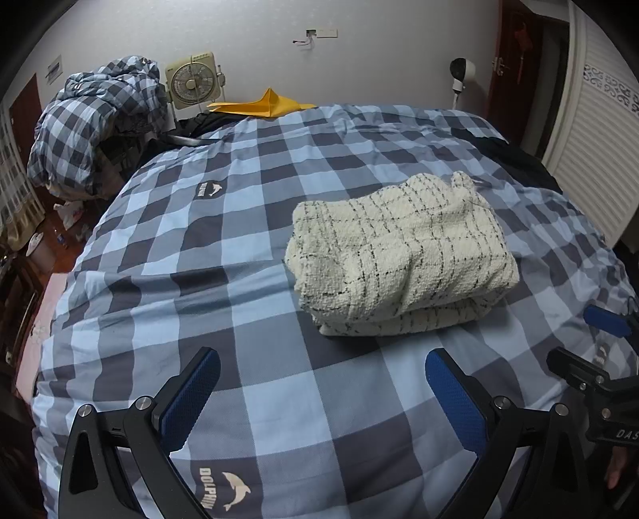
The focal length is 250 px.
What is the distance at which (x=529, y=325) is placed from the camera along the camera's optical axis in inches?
10.40

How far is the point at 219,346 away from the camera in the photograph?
10.31 inches

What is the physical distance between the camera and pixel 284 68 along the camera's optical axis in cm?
135.2

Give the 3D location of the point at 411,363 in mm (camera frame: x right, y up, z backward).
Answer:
(97, -96, -249)

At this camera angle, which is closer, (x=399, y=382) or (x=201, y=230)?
(x=399, y=382)

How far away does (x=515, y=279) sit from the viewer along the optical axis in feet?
0.657

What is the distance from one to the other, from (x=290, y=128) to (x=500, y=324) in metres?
0.750

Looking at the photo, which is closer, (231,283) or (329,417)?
(329,417)

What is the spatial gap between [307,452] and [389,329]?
154mm

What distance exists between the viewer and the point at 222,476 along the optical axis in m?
0.169

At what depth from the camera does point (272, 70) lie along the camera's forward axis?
1.341 meters

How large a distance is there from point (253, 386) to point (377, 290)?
16.3cm

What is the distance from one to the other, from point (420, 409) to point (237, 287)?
0.264 metres

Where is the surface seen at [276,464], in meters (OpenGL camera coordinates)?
(-0.047, -0.182, -0.185)

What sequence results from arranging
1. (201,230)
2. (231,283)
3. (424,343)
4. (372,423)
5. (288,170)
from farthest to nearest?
(288,170)
(201,230)
(231,283)
(424,343)
(372,423)

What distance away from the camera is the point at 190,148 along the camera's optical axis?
2.153 feet

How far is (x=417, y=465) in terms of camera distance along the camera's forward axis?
0.176m

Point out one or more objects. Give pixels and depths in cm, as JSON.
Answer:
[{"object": "checked duvet", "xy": [256, 224], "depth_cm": 39.5}, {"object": "small box fan", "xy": [194, 84], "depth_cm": 112.4}, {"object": "yellow folded paper", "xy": [264, 105], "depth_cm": 68.9}]
